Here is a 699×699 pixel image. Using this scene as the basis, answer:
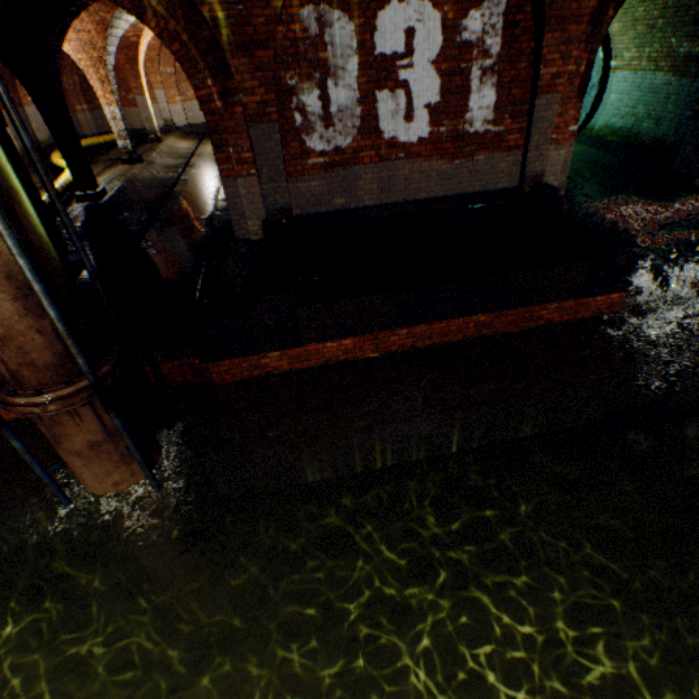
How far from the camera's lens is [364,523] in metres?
8.57

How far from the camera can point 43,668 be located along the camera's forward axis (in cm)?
717

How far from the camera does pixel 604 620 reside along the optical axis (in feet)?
23.1

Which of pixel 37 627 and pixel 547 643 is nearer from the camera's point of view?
pixel 547 643

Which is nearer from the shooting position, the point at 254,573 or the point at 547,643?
the point at 547,643

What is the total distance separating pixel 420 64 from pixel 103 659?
11564 millimetres

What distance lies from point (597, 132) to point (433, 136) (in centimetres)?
824

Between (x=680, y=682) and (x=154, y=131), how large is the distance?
24.9m

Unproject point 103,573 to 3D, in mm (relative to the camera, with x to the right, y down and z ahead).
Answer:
(-4844, 4449, 8168)

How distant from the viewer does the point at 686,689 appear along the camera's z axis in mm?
6077

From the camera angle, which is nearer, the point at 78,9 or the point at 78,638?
the point at 78,638

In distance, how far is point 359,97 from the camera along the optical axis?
726 centimetres

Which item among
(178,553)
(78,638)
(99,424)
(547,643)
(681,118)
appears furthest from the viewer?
(681,118)

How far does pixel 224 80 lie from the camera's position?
22.0 feet

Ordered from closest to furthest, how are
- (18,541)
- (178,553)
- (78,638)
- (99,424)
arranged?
1. (99,424)
2. (178,553)
3. (78,638)
4. (18,541)

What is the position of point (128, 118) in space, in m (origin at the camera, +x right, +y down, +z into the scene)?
(-12.05, -12.56, 24.17)

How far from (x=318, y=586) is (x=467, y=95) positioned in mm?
9410

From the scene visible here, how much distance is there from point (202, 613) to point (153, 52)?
82.2 ft

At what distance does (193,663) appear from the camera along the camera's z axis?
7098 millimetres

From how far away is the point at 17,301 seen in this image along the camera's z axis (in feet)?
13.0

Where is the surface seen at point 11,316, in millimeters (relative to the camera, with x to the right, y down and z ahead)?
(-3100, -287, 3977)

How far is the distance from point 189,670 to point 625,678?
7.32 m

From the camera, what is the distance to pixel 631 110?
1146 cm
